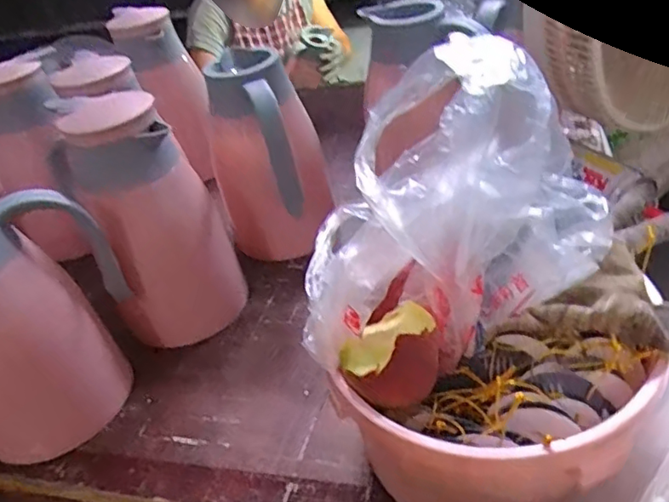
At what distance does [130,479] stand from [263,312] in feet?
0.705

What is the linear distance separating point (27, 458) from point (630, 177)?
2.154 ft

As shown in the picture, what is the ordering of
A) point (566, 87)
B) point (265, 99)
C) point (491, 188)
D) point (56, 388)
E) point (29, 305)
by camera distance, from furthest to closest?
point (566, 87) > point (265, 99) > point (56, 388) > point (29, 305) > point (491, 188)

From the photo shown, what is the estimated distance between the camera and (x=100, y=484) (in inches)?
19.43

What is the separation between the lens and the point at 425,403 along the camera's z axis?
0.358 metres

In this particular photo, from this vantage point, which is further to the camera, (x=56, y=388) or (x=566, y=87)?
(x=566, y=87)

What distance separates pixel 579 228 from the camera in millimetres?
391

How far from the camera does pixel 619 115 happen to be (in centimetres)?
64.1

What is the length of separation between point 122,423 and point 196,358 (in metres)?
0.093

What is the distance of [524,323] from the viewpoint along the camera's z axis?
359 mm

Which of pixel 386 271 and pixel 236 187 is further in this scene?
pixel 236 187

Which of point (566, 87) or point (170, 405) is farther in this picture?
point (566, 87)

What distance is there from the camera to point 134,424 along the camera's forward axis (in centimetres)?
54.1

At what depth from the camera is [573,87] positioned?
25.85 inches

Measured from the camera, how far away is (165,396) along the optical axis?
1.850 feet

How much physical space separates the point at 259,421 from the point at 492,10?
20.47 inches

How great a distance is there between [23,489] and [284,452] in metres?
0.232

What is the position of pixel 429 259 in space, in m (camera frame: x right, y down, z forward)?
(0.058, 0.005, 0.349)

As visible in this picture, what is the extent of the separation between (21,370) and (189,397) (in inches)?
5.83

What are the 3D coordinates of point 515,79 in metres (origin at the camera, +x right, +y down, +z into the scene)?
(0.109, -0.103, 0.345)

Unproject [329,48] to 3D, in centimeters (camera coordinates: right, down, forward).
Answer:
(-1.3, -54.8, 155.7)

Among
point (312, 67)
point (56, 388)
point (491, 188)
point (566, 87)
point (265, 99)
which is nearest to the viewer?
point (491, 188)

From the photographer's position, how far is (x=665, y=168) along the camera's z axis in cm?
149.6
